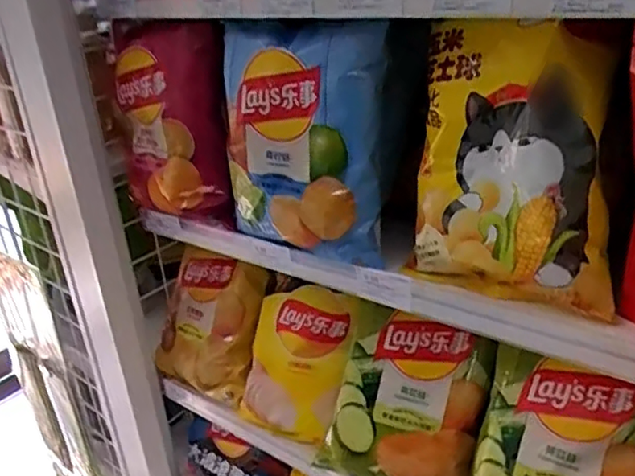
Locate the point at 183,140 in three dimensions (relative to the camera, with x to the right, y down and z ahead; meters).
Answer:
(-0.126, -0.091, 0.581)

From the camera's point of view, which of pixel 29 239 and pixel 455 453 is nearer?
pixel 455 453

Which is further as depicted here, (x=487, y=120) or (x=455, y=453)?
(x=455, y=453)

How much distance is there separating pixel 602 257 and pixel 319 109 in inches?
9.01

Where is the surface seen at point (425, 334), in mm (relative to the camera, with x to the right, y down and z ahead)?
(100, 89, 576)

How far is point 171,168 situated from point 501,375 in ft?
1.180

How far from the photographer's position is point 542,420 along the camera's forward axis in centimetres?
50.1

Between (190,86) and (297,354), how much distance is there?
28.5cm

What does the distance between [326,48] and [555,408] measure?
33.5 cm

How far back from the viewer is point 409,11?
0.393 meters

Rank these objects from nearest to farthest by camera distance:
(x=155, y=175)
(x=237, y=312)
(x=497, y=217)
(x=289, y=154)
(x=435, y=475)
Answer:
(x=497, y=217)
(x=289, y=154)
(x=435, y=475)
(x=155, y=175)
(x=237, y=312)

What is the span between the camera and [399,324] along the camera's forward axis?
58.0 cm

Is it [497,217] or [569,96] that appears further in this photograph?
[497,217]

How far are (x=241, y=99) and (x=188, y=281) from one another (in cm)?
31.3

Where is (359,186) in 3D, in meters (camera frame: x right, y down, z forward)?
(0.033, -0.041, 0.493)

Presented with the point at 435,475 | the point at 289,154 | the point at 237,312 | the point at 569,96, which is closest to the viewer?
the point at 569,96

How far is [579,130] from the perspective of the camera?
1.292 feet

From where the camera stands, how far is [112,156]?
27.40 inches

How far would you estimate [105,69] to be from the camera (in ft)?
2.091

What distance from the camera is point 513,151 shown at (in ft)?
1.362

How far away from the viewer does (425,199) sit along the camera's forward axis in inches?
18.89

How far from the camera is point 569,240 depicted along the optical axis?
0.414 metres

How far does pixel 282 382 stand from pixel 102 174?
0.285 m
